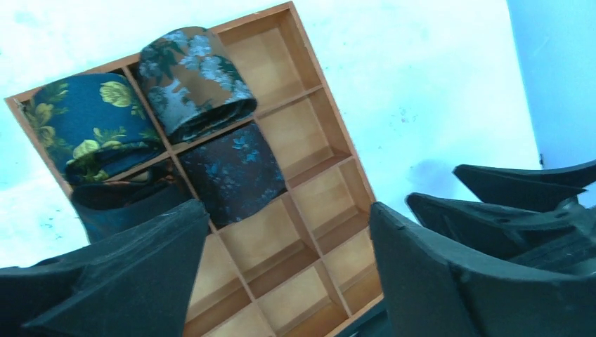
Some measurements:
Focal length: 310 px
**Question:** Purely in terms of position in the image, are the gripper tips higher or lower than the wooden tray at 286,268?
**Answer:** Higher.

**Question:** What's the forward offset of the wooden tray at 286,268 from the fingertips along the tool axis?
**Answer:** 5.1 centimetres.

